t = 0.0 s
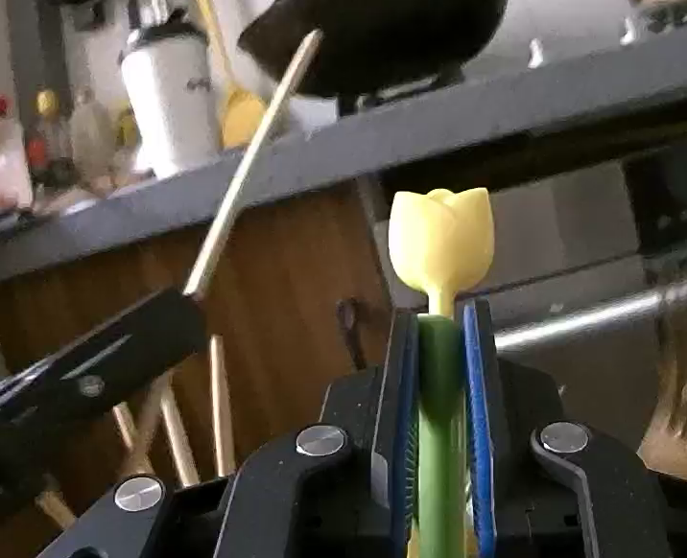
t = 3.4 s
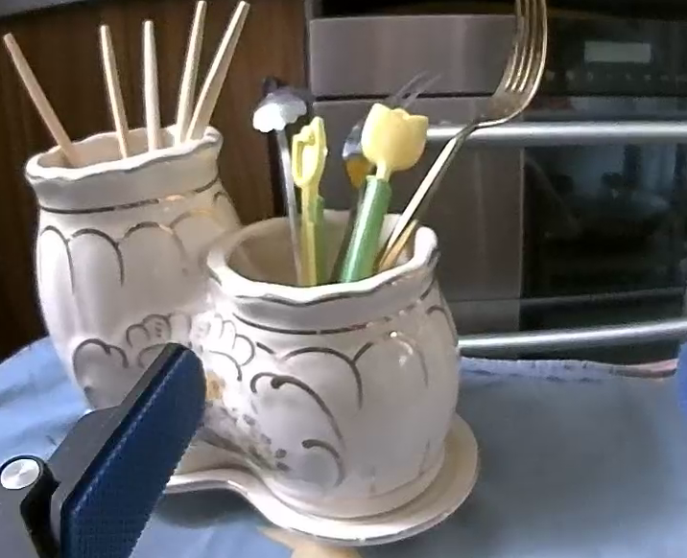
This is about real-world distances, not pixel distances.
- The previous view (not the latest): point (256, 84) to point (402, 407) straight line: 40.4 inches
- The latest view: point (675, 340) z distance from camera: 22.5 inches
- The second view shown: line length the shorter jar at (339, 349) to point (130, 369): 3.3 inches
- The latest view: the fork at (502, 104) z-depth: 8.2 inches
